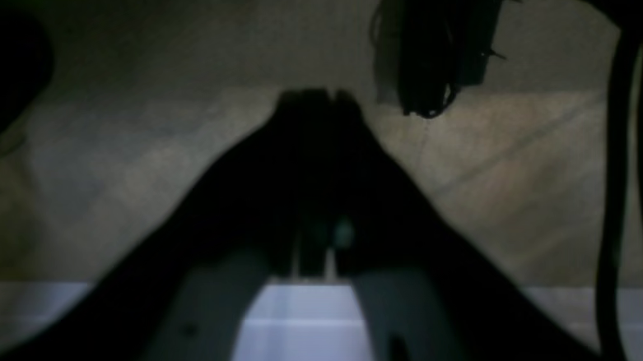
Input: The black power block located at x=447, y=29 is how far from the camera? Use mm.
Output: It's 555 millimeters away.
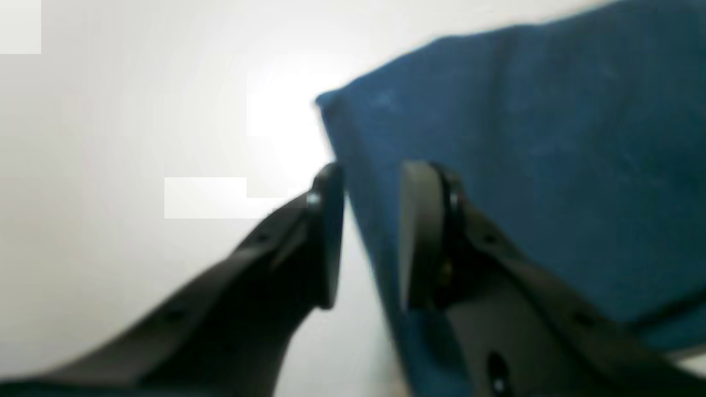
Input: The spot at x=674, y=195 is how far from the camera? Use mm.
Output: It's 153 millimeters away.
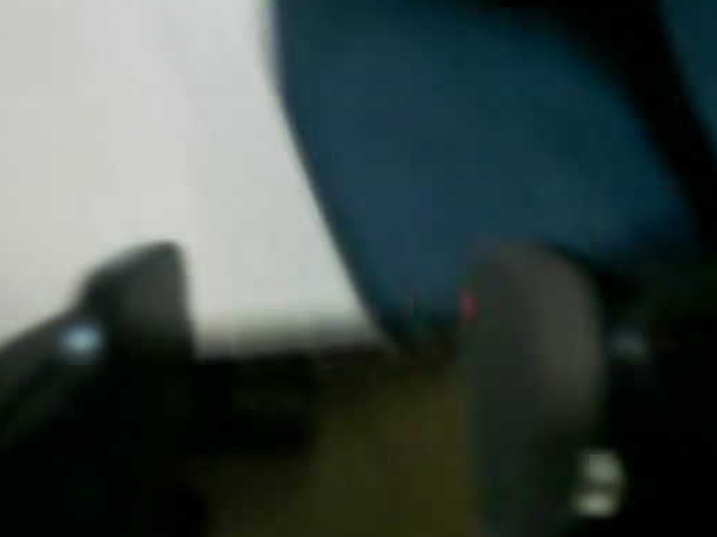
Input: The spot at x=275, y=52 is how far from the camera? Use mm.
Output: It's 143 millimeters away.
